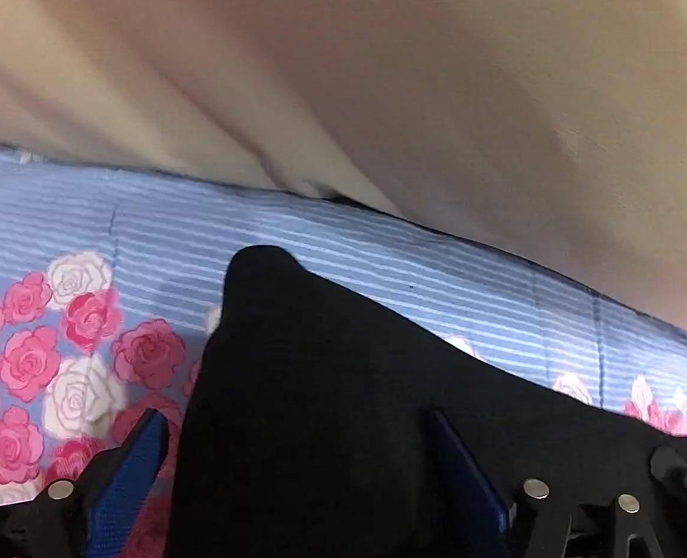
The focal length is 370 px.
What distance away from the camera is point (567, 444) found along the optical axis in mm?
139

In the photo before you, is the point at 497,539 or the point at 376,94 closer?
the point at 497,539

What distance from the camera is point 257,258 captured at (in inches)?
6.16

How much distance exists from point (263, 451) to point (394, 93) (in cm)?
12.4

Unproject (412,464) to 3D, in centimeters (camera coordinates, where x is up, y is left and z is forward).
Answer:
(-5.8, -2.4, 10.5)

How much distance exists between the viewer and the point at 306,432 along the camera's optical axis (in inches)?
4.24

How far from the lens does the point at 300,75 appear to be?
118 millimetres

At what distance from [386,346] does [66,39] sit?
197mm

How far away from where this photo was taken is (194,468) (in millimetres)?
97

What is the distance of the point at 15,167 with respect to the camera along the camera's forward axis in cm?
16.4

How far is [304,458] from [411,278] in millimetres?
114

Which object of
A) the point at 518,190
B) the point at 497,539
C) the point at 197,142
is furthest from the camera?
the point at 197,142

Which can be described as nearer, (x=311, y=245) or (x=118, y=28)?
(x=118, y=28)

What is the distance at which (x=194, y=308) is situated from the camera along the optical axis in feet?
0.47

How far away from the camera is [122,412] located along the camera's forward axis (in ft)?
0.34

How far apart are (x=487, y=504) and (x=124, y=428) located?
11.4 cm

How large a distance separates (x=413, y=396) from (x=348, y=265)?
3.06 inches

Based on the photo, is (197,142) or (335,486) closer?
(335,486)

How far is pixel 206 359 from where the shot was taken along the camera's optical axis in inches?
4.89

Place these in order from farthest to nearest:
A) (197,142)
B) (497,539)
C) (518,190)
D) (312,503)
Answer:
(197,142) → (518,190) → (312,503) → (497,539)

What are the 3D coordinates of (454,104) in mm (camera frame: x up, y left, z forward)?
(59, -39, 111)

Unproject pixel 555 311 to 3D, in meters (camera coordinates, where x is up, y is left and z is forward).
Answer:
(-0.017, -0.137, 0.208)
